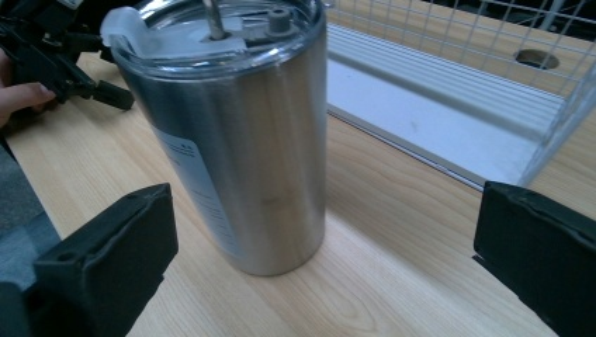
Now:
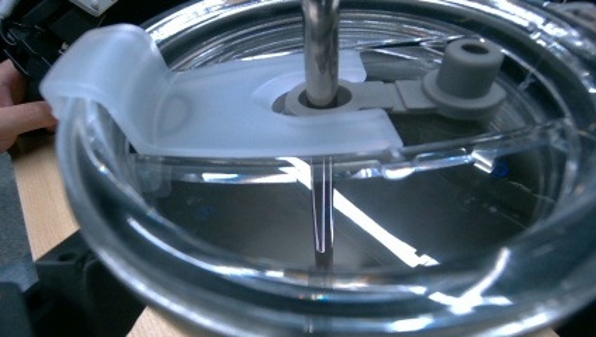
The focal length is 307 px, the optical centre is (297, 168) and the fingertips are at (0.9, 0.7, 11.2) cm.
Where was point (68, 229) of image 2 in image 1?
[67, 181]
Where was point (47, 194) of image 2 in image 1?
[42, 159]
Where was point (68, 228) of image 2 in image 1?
[67, 180]
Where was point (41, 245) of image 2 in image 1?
[46, 195]
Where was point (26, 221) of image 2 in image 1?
[29, 180]
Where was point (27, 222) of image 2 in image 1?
[31, 181]
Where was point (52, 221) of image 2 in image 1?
[52, 177]
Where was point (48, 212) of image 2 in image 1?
[47, 172]
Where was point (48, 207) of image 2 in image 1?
[46, 168]
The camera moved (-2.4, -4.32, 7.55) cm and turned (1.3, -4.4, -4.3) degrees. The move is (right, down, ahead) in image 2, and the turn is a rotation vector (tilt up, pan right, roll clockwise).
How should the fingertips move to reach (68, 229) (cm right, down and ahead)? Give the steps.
In image 1: (67, 181)
Lens distortion: small
With the camera's turn undone = (67, 181) rotated by (-1.3, 4.4, 4.3) degrees = (101, 172)
Parallax in y = 172 - 229 = -57 px
Pixels from centre = 172 - 168 = 4 px
Depth = (focal length * move down - pixels from centre * move ahead) / parallax = (307 * (-4.32) - 4 * 7.55) / (-57) = (-1326.24 - 30.2) / (-57) = -1356.44 / (-57) = 23.8 cm
Right of the camera ≈ -18.0 cm
Down from the camera ≈ 4.9 cm
From the fingertips = (right, down, depth) - fingertips = (-18.0, 4.9, 23.8) - (0.9, 0.7, 11.2) = (-18.9, 4.2, 12.6) cm
Between the fingers? no
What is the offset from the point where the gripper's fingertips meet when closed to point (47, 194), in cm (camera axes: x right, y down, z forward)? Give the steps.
In image 1: (42, 159)
Lens distortion: small
With the camera's turn undone = (42, 159) rotated by (-1.3, 4.4, 4.3) degrees = (81, 149)
Parallax in y = 149 - 194 = -45 px
Pixels from centre = 149 - 168 = -19 px
Depth = (focal length * move down - pixels from centre * move ahead) / parallax = (307 * (-4.32) - (-19) * 7.55) / (-45) = (-1326.24 - (-143.45)) / (-45) = -1182.79 / (-45) = 26.3 cm
Right of the camera ≈ -21.7 cm
Down from the camera ≈ 2.3 cm
From the fingertips = (right, down, depth) - fingertips = (-21.7, 2.3, 26.3) - (0.9, 0.7, 11.2) = (-22.6, 1.6, 15.1) cm
Between the fingers? no
